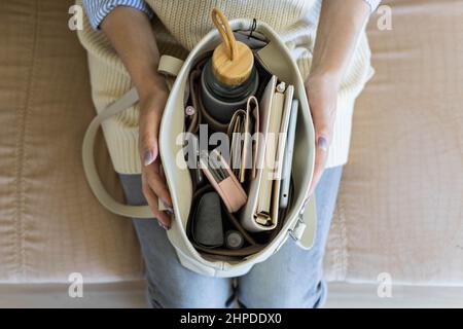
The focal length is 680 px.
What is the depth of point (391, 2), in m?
1.133
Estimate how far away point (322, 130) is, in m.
0.837
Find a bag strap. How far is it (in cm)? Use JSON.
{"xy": [91, 137], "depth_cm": 103.0}
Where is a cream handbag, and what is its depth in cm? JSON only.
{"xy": [181, 174], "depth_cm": 82.0}
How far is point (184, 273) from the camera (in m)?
0.975
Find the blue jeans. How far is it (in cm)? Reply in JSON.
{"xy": [248, 288], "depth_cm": 101.6}
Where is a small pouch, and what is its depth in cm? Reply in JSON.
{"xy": [223, 180], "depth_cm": 80.6}
